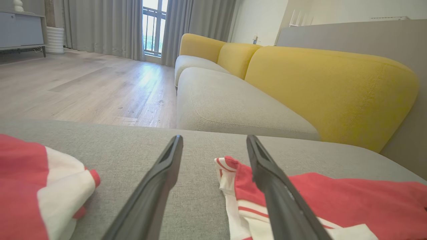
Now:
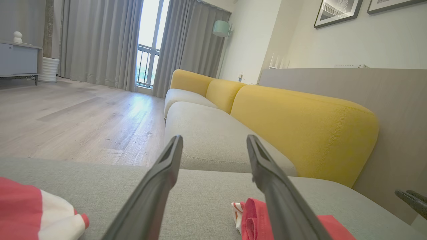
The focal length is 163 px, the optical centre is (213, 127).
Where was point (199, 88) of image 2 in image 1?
[210, 53]
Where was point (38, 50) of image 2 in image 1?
[41, 18]
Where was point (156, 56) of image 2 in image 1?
[162, 19]
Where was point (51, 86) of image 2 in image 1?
[59, 57]
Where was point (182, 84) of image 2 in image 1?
[192, 50]
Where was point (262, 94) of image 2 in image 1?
[282, 54]
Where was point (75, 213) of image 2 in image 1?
[84, 170]
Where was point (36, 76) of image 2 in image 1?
[43, 48]
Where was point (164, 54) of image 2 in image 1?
[170, 18]
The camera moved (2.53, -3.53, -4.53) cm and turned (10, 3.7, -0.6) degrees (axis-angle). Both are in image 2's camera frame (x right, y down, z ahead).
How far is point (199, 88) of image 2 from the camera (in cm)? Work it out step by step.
Match in image 1: (210, 53)
Lens distortion: small
Without the rotation = (210, 53) rotated by (-10, -3.7, 0.6) degrees = (201, 85)
Disparity in y = 85 − 88 = -3 px, too small to triangulate
Depth by eye ≈ 272.3 cm
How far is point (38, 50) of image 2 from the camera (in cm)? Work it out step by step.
Match in image 1: (41, 18)
Lens distortion: too large to triangulate
Depth by eye ≈ 191.4 cm
